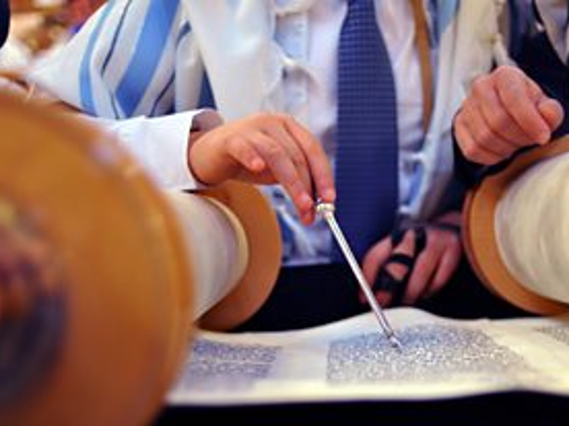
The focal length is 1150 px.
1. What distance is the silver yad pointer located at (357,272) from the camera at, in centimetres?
~108.1cm
